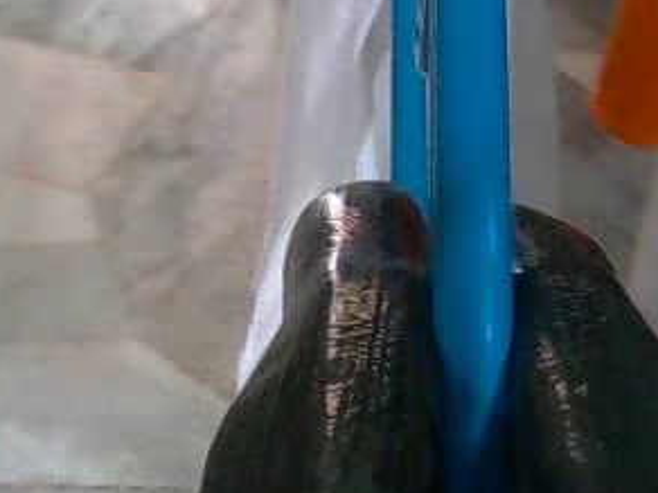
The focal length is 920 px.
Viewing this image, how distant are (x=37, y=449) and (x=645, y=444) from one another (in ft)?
2.870

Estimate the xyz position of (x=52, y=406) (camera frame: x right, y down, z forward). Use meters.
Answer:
(-0.257, 0.148, 0.891)

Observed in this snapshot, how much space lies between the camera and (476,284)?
0.070 m

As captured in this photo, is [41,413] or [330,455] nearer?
[330,455]

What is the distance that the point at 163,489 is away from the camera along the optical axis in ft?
2.758

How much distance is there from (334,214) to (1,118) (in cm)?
111.9

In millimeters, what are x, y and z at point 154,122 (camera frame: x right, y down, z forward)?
(-206, -149, 1098)

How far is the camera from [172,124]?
43.18 inches

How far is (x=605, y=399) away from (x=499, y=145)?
24mm

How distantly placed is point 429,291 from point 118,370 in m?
0.866

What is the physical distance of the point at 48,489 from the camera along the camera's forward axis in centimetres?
85.0

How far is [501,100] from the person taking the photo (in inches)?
3.06

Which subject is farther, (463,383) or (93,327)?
(93,327)

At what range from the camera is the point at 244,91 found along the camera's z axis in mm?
1123

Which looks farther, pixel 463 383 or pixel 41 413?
pixel 41 413

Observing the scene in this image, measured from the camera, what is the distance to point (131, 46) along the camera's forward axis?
3.908 feet

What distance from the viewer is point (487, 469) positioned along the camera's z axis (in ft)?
0.219

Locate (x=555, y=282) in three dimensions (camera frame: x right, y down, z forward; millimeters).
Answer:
(18, 3, 72)

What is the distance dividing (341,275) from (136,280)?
91.3 centimetres

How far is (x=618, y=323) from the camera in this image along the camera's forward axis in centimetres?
6.9
